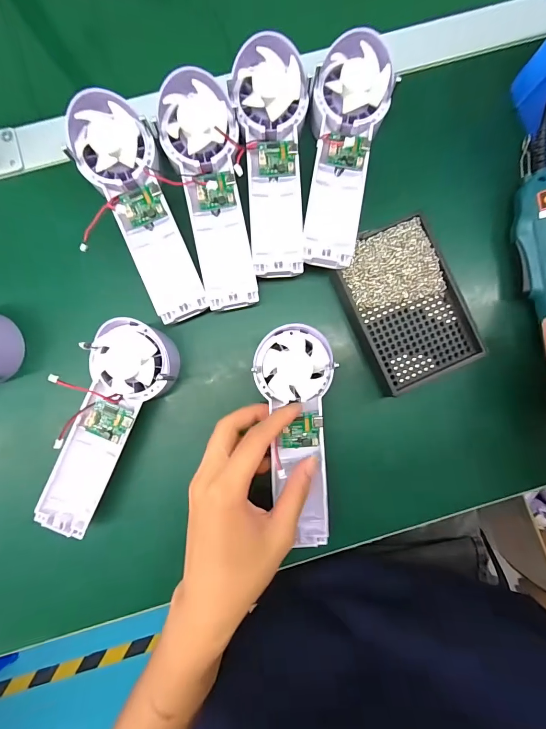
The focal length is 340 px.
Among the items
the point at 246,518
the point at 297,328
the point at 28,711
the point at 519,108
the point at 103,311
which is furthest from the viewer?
the point at 28,711

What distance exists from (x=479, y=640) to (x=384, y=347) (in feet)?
0.766

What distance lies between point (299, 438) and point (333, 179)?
216mm

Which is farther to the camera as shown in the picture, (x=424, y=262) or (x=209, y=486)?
(x=424, y=262)

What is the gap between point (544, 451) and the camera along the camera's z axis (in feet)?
1.041

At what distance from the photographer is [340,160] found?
0.906ft

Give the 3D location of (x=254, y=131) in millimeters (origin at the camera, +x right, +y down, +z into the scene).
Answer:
(-15, -193, 281)

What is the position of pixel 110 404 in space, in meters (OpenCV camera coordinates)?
(-0.129, 0.032, 0.269)

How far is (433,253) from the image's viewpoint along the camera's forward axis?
28.7 centimetres

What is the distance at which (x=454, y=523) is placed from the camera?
0.417 metres

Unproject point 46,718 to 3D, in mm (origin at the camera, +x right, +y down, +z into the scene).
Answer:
(-994, 1550, 1484)

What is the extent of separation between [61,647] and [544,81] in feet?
5.153

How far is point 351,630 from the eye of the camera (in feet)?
0.982

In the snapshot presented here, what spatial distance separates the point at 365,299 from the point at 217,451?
0.175 meters

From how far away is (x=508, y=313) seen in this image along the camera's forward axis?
31.7cm

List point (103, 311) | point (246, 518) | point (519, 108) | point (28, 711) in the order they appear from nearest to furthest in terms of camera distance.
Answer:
point (246, 518) < point (519, 108) < point (103, 311) < point (28, 711)

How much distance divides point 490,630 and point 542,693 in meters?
0.062

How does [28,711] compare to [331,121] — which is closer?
[331,121]

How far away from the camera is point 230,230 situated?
288mm

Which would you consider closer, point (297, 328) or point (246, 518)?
point (246, 518)

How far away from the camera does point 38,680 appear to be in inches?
37.94

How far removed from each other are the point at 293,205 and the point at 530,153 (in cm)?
21.0

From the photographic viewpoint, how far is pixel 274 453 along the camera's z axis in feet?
0.869
